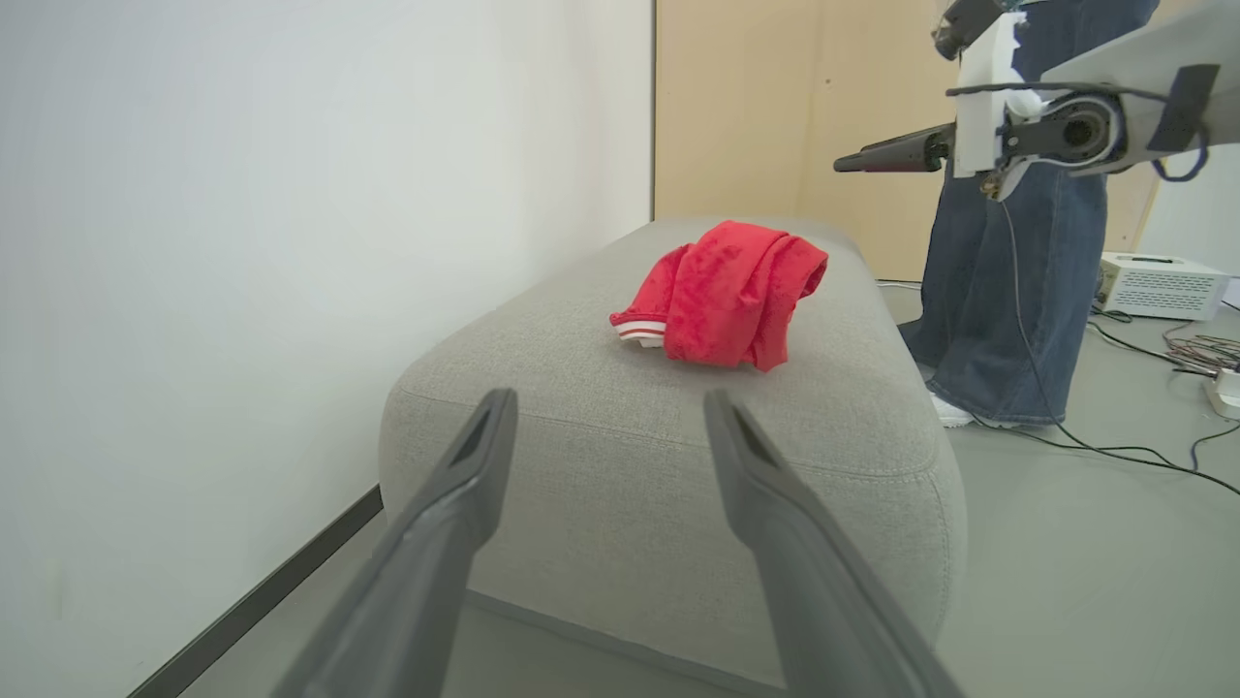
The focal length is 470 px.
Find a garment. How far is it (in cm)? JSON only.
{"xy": [721, 292], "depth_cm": 36.9}
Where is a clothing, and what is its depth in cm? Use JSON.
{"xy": [962, 340], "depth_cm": 87.9}
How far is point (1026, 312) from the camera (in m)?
0.80
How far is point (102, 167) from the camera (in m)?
0.39
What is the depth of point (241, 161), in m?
0.50
